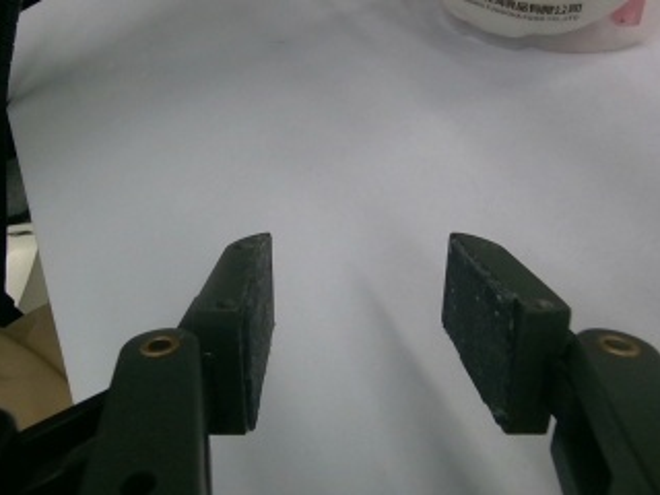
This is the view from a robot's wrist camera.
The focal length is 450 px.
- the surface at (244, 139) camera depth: 21.8 cm
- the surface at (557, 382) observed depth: 6.9 cm
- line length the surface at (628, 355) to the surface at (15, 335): 31.4 cm
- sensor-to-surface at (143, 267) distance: 19.7 cm
